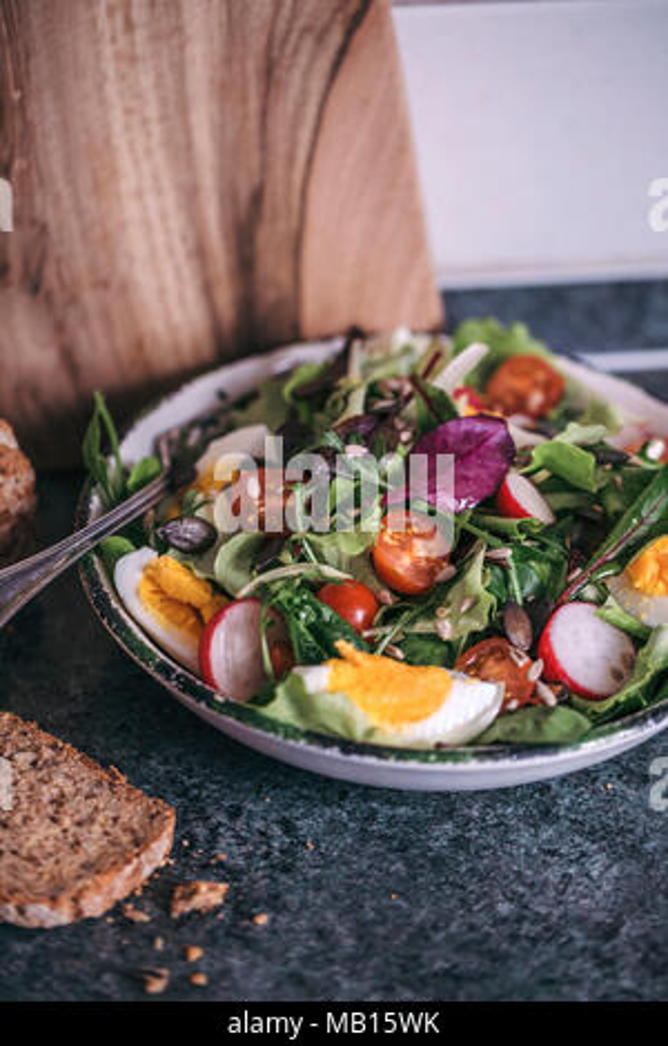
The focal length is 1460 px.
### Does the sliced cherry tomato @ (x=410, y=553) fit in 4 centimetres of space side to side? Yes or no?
yes

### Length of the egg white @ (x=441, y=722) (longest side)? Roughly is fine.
About 5 centimetres, I think.

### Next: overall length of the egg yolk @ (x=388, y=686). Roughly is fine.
Roughly 3 centimetres at its longest.

